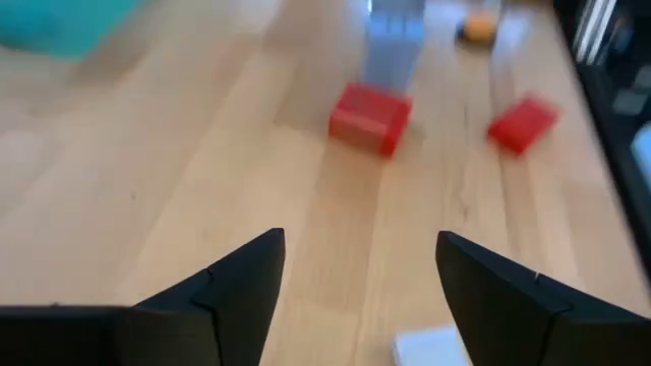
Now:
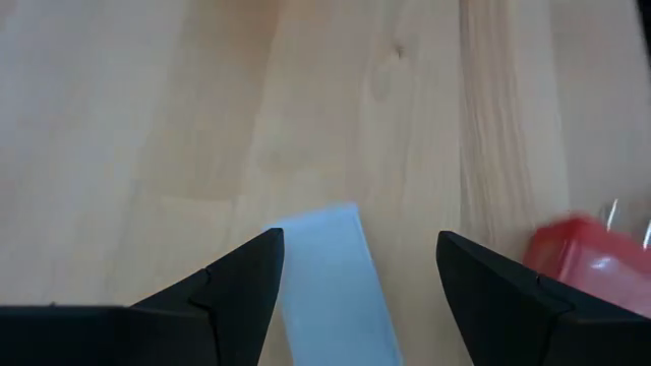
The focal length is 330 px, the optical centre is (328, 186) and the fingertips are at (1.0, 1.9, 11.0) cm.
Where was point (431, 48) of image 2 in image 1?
[487, 211]
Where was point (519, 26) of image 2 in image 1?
[542, 200]
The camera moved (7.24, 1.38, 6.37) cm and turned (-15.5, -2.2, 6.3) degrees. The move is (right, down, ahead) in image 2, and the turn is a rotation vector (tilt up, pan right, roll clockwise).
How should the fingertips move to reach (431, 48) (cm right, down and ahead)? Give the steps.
Same point in image 1: (487, 211)
Lens distortion: small
Corrected for the turn = (487, 211) rotated by (15.5, 2.2, -6.3) degrees = (504, 101)
Disparity in x = 504 - 431 = 73 px
Pixels from centre = 504 - 328 = 176 px
Depth = (focal length * move right - pixels from centre * move ahead) / disparity = (330 * 7.24 - 176 * 6.37) / 73 = (2389.2 - 1121.12) / 73 = 1268.08 / 73 = 17.4 cm
Right of the camera = (x - centre x) * depth / focal length = (431 - 328) * 17.4 / 330 = 5.4 cm
Down from the camera = (y - centre y) * depth / focal length = (48 - 186) * 17.4 / 330 = -7.3 cm
From the fingertips = (right, down, depth) - fingertips = (5.4, -7.3, 17.4) - (1.0, 1.9, 11.0) = (4.4, -9.2, 6.4) cm
Is that point where the fingertips would close? no
